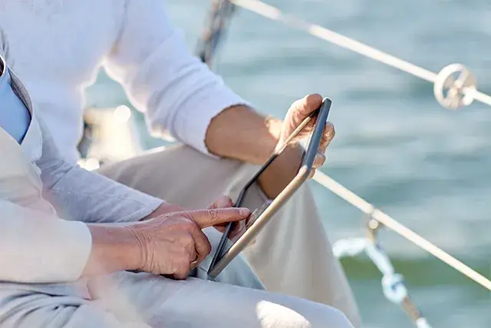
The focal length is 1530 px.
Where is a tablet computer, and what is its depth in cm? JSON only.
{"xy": [277, 203], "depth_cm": 174.7}
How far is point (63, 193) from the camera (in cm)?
201.7
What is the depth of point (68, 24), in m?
2.12
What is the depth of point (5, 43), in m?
2.03
